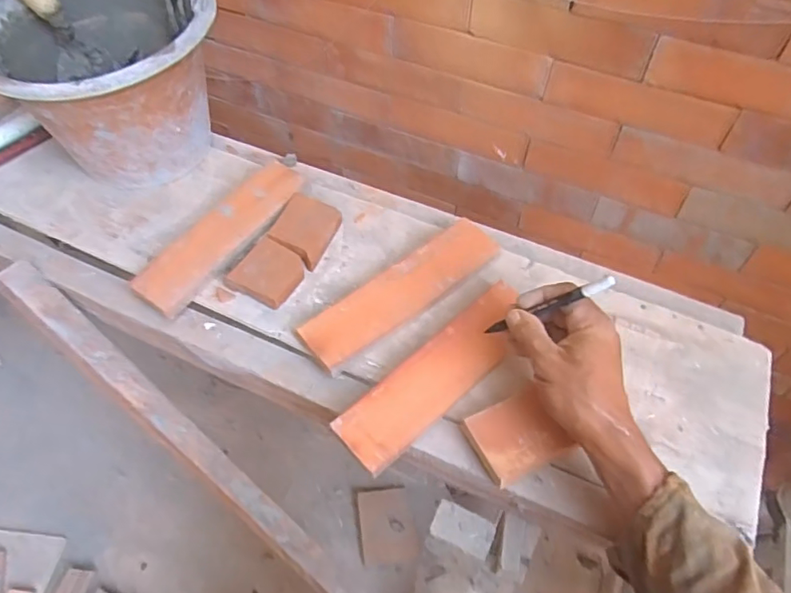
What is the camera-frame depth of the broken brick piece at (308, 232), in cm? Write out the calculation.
Edges: (324, 202), (291, 249)
Physical size parallel to the image plane ≈ 6.4 cm
Size in the image = sqrt((324 - 291)^2 + (249 - 202)^2) = 57 px
Focal length ≈ 550 px
Distance = focal length * physical size / size in the image = 550 * 6.4 / 57 = 61.8 cm
